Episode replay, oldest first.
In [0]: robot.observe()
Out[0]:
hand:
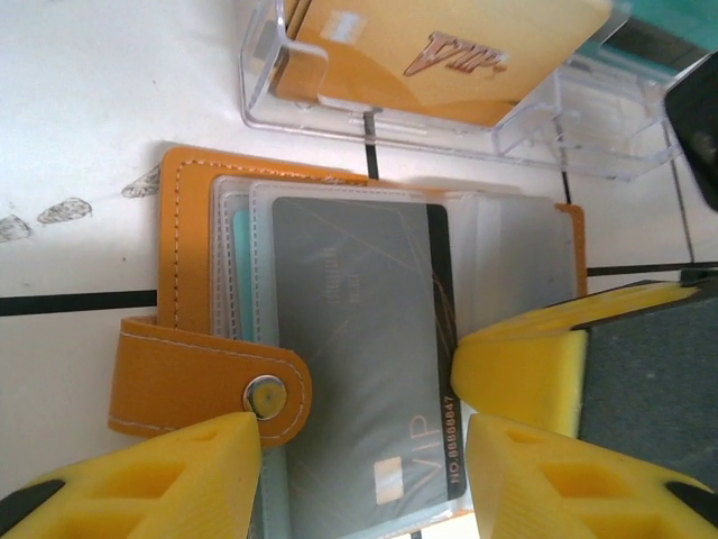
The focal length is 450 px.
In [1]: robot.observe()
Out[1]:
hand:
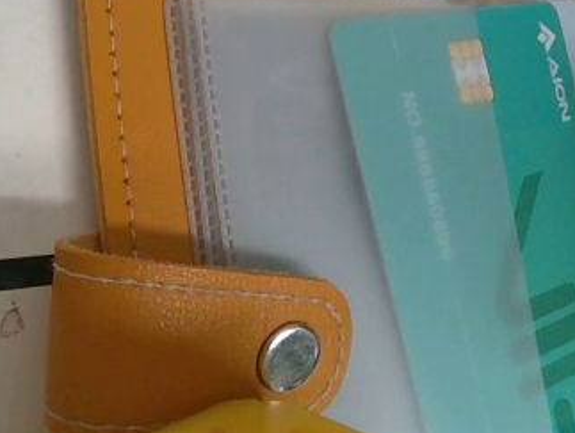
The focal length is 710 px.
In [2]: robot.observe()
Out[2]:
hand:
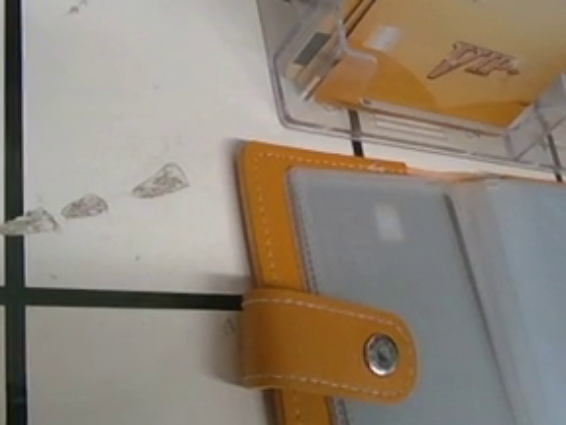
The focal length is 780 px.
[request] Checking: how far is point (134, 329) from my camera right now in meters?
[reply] 0.17 metres.
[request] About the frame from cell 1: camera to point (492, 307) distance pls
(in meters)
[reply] 0.12 metres.
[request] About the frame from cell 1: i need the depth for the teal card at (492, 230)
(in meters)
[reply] 0.12 metres.
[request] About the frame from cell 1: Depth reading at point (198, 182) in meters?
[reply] 0.10 metres.
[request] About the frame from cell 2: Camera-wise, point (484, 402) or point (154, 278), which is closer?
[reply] Point (154, 278).
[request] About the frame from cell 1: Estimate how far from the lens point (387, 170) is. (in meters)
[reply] 0.11 metres.
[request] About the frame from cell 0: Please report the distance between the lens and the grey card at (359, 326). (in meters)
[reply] 0.12 metres.
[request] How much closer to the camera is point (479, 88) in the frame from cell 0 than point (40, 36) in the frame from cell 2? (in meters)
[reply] 0.04 metres.
